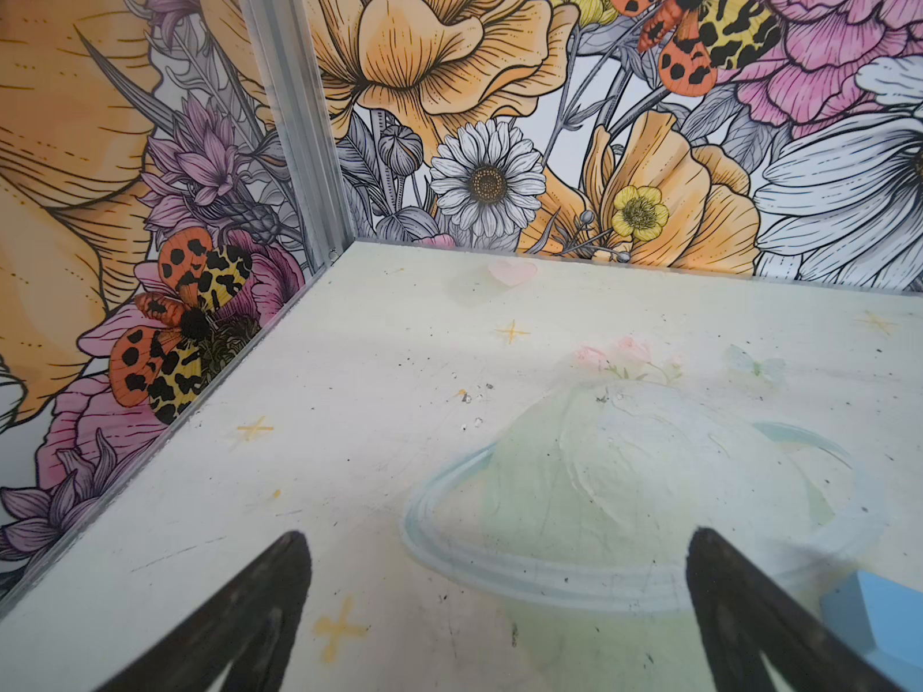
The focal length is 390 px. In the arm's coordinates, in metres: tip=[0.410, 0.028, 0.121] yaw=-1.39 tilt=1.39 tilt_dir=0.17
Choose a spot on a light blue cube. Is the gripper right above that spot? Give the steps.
Light blue cube: pixel (885, 618)
Where the gripper would land: below the image
Gap right in the image ≈ 0.156 m
Gap up in the image ≈ 0.013 m
Image right, in the arm's axes = (cos(yaw), sin(yaw)) = (cos(-1.39), sin(-1.39)) = (0.180, -0.984)
Image up, in the arm's axes = (-sin(yaw), cos(yaw)) = (0.984, 0.180)
Move = gap right · image right + gap up · image up = 0.156 · (0.180, -0.984) + 0.013 · (0.984, 0.180) = (0.041, -0.151) m
Goal = tip + move = (0.410, 0.028) + (0.041, -0.151) = (0.451, -0.123) m
Distance to move = √(0.041² + (-0.151)²) = 0.156 m
Lined up (within 0.02 m)? 0.156 ≥ 0.02, so no
